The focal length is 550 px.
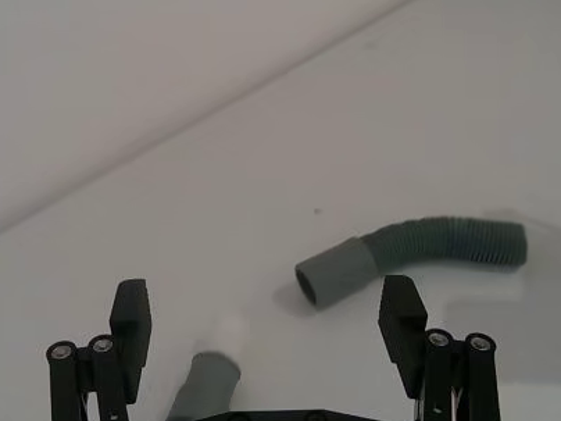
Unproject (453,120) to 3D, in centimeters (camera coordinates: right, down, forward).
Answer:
(14.8, -7.7, 48.3)

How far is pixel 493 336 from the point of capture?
28.7cm

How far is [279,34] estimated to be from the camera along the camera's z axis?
1.643 feet

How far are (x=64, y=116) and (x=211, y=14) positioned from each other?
5.61 inches

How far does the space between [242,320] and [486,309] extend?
134 millimetres

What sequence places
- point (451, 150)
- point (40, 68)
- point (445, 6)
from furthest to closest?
point (445, 6) → point (451, 150) → point (40, 68)

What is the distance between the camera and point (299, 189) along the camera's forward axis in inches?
15.66

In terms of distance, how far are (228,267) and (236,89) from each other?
215mm

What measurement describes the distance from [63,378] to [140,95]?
309 millimetres

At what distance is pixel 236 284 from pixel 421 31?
42.3cm

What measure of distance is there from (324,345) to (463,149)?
23.4 centimetres

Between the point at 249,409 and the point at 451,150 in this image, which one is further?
the point at 451,150

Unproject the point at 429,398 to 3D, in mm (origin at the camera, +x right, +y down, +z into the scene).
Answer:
(34, 43, 125)

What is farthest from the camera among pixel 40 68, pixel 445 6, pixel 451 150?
pixel 445 6

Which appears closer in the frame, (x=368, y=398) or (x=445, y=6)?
(x=368, y=398)

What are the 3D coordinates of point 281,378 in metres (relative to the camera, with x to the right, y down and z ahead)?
(0.000, 0.082, 0.264)

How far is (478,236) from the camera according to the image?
1.017 feet

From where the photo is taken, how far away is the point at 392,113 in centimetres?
49.6

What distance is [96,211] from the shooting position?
37.3cm

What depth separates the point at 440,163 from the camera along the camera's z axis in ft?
1.403

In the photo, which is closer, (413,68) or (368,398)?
(368,398)

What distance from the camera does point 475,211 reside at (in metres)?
0.377

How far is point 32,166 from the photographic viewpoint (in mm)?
353
